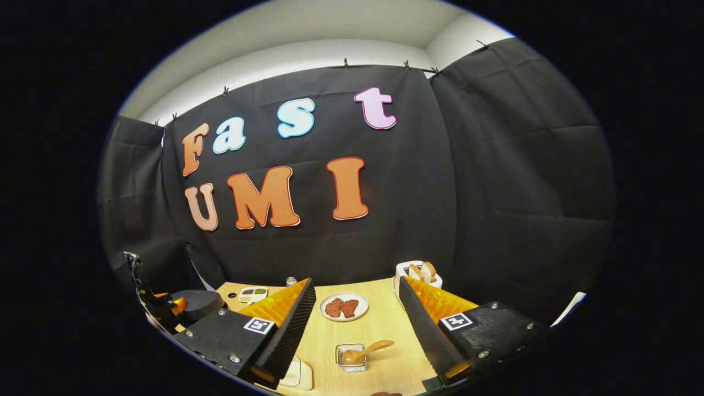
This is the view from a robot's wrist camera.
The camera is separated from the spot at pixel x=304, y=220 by 29.9 inches.
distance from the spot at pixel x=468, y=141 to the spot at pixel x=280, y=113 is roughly 36.2 inches
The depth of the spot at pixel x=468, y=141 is 26.9 inches.
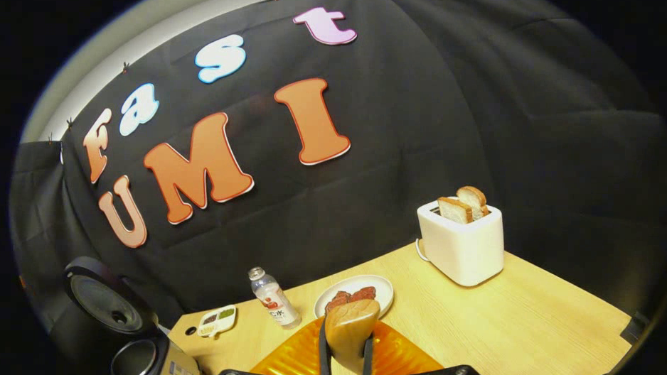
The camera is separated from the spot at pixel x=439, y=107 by 25.8 inches.
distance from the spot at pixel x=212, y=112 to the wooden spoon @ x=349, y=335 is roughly 29.1 inches
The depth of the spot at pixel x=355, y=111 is 25.3 inches.
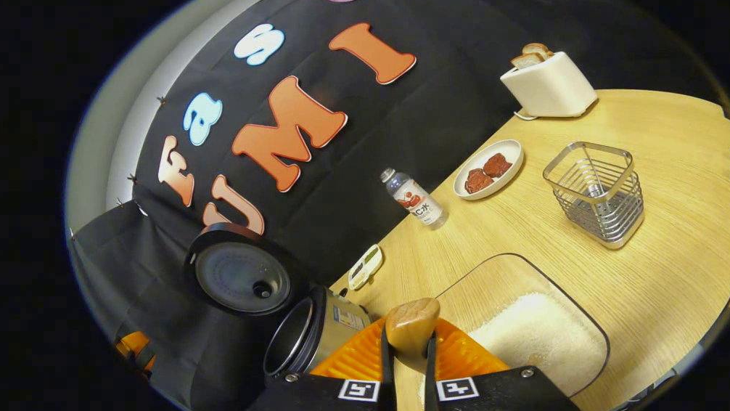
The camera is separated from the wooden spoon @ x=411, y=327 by 3.8 inches.
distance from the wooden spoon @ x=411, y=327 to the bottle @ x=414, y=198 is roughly 16.4 inches
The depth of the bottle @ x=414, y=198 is 19.6 inches.
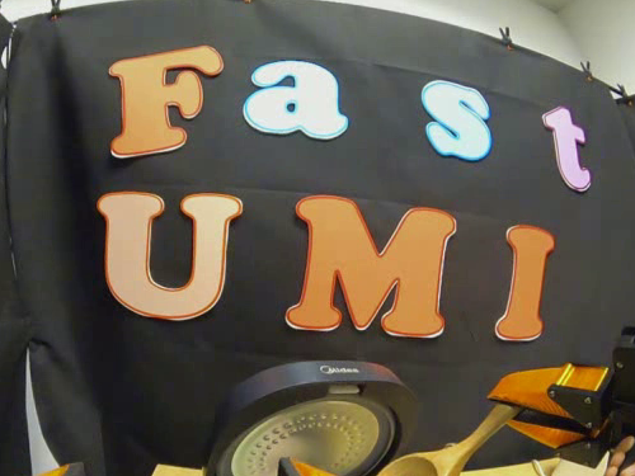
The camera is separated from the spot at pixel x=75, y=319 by 32.8 inches.
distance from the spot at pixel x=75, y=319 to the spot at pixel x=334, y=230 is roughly 25.9 inches
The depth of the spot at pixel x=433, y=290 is 33.5 inches.
